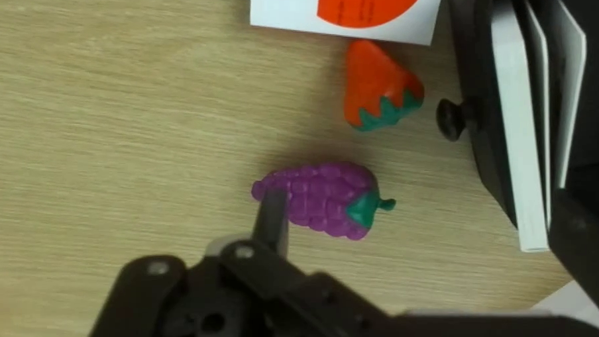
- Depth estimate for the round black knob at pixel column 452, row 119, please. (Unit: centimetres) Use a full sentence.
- In camera coordinates, the round black knob at pixel column 452, row 119 has a depth of 24.8cm.
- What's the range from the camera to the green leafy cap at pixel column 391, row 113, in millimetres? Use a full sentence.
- The distance from the camera to the green leafy cap at pixel column 391, row 113 is 249mm.
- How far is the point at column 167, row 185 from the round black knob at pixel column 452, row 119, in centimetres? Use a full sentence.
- Taking depth into account, the point at column 167, row 185 and the round black knob at pixel column 452, row 119 are 18.8cm apart.
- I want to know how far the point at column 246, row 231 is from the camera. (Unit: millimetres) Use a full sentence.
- The z-distance from the camera to the point at column 246, row 231 is 340mm.
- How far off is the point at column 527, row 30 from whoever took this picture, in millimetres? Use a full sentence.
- The z-distance from the camera to the point at column 527, row 30 is 201mm.
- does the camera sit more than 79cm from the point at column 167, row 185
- No
